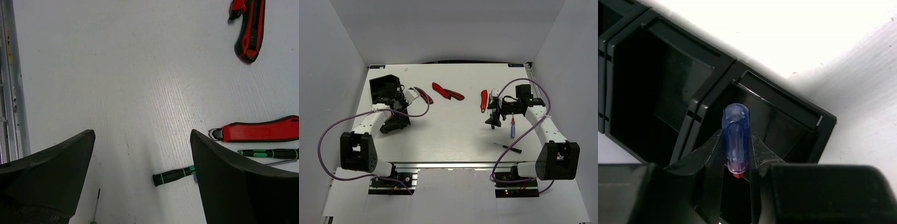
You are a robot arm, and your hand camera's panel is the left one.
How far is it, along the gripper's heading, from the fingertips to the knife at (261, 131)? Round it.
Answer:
8 cm
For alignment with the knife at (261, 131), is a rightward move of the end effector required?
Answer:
Yes
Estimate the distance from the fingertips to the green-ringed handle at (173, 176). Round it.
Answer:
15 cm
